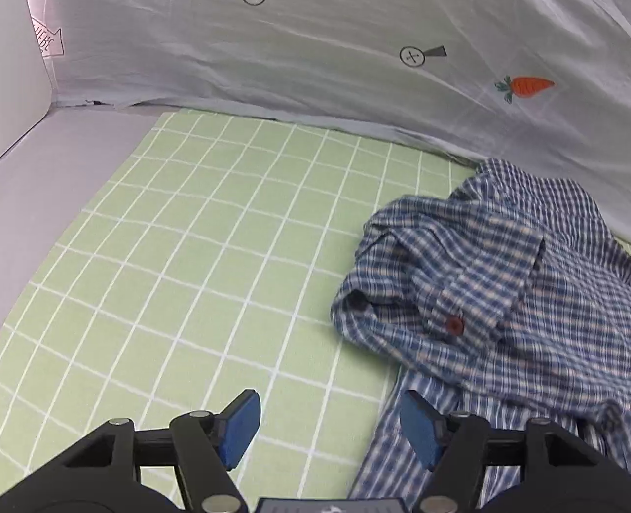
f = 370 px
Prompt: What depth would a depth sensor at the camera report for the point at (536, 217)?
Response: Its depth is about 0.349 meters.

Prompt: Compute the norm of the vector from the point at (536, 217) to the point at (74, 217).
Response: Roughly 0.482 meters.

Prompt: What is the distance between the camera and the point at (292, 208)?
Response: Roughly 0.343 meters from the viewpoint.

